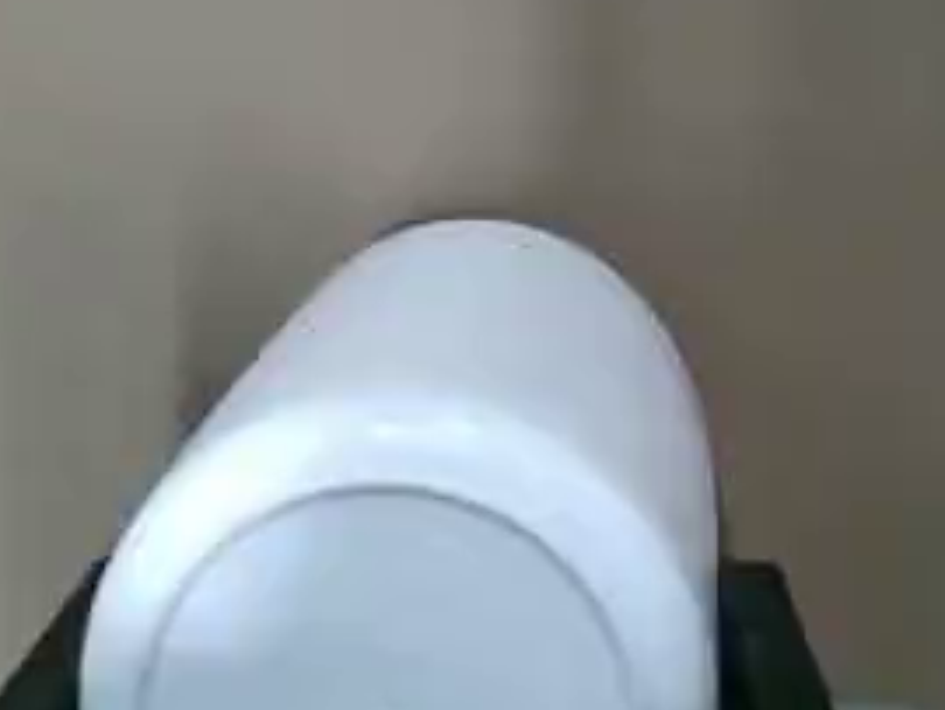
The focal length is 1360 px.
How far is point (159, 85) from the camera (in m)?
0.216
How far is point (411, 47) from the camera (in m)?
0.214
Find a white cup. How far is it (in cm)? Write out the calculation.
Pixel: (397, 645)
Opposite edges: (92, 612), (712, 612)
Size in pixels = 712 - 92 = 620 px
Real size: about 5.6 cm
Depth = focal length * real size / size in pixels = 1360 * 5.6 / 620 = 12.3 cm
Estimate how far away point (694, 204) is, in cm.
21.1
